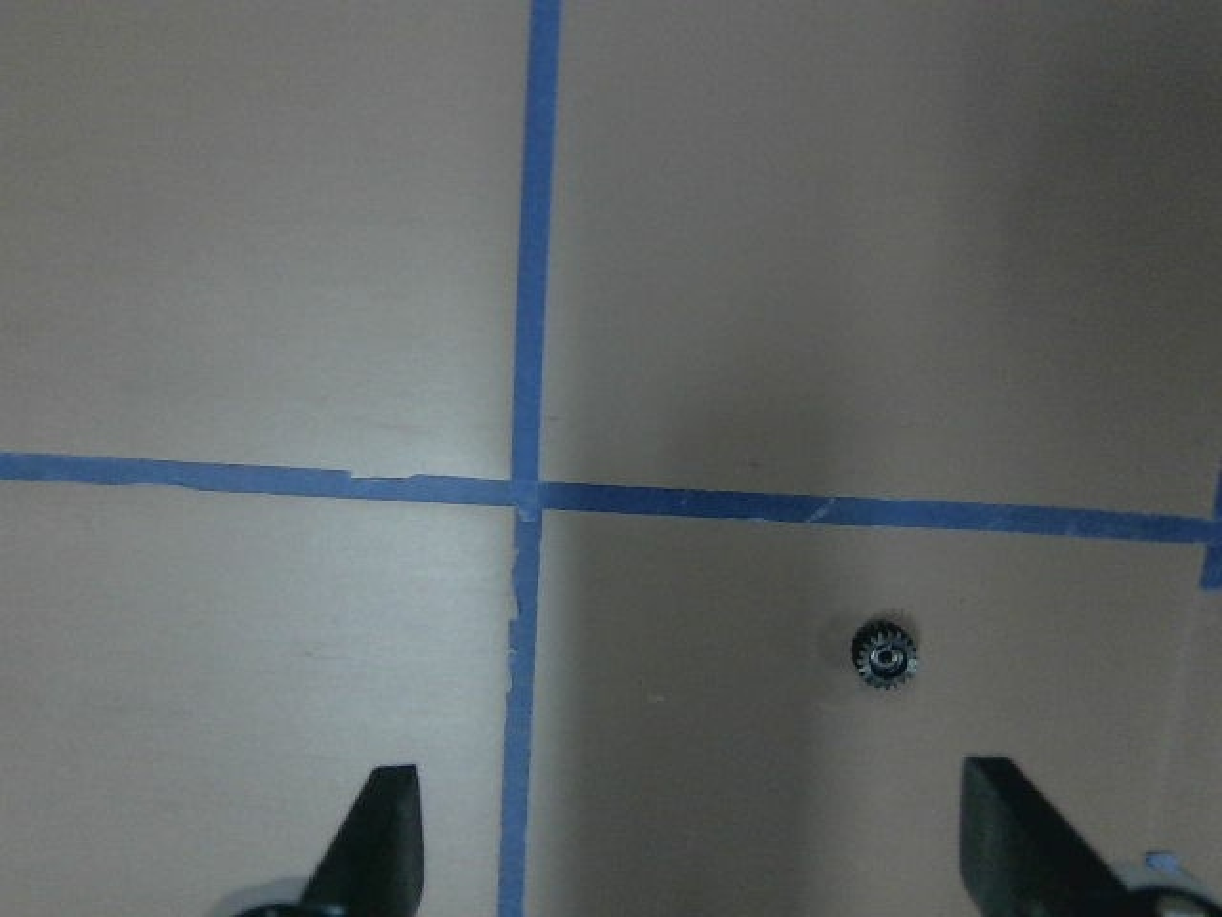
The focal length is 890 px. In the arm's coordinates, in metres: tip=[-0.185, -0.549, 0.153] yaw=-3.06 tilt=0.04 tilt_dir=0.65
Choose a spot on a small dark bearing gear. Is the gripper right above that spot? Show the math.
Small dark bearing gear: at (884, 650)
Going straight down, the gripper lands at: (668, 564)
Error right in the image ≈ 0.076 m
Error up in the image ≈ -0.031 m
Image right, in the arm's axes = (cos(yaw), sin(yaw)) = (cos(-3.06), sin(-3.06)) = (-0.997, -0.082)
Image up, in the arm's axes = (-sin(yaw), cos(yaw)) = (0.082, -0.997)
Move = error right × image right + error up × image up = 0.076 × (-0.997, -0.082) + (-0.031) × (0.082, -0.997) = (-0.078, 0.025) m
New position = tip + move = (-0.185, -0.549) + (-0.078, 0.025) = (-0.263, -0.524) m
Length of the move = √((-0.078)² + 0.025²) = 0.082 m
Lined up (within 0.02 m)? 0.082 ≥ 0.02, so no
